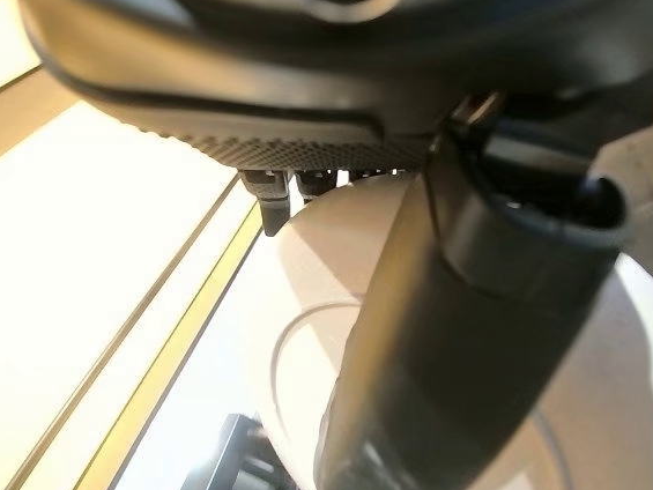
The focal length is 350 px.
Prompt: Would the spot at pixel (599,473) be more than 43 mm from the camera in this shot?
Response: Yes

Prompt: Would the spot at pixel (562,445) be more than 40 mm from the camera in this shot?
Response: Yes

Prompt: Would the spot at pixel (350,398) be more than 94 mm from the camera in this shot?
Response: No

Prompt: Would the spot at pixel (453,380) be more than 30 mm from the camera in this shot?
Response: Yes

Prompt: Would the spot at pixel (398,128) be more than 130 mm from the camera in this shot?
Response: No

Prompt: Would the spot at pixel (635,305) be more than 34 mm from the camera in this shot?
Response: Yes

